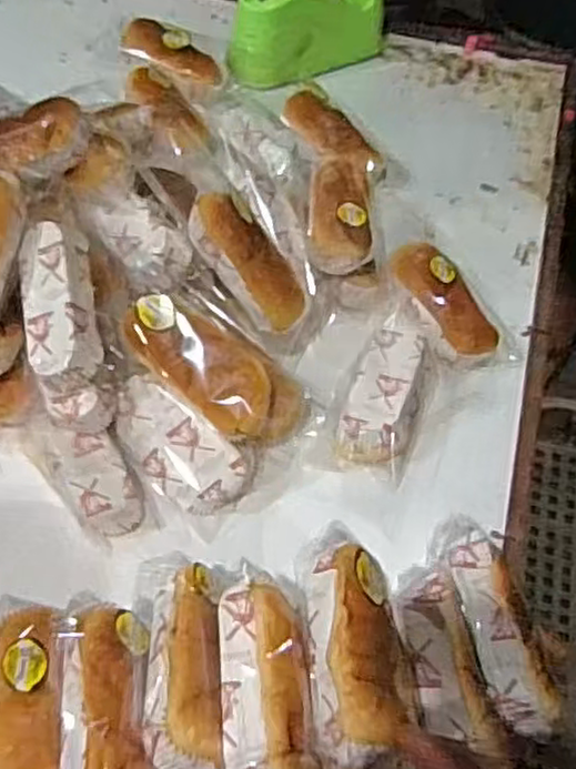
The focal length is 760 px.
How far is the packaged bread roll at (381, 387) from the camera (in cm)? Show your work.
Endpoints: (400, 308), (355, 465)
Physical size ≈ 15.6 cm
Size in the image = √((400 − 355)² + (465 − 308)²) = 163 px
Depth = focal length × physical size ÷ size in the image = 760 × 15.6 ÷ 163 = 72.7 cm
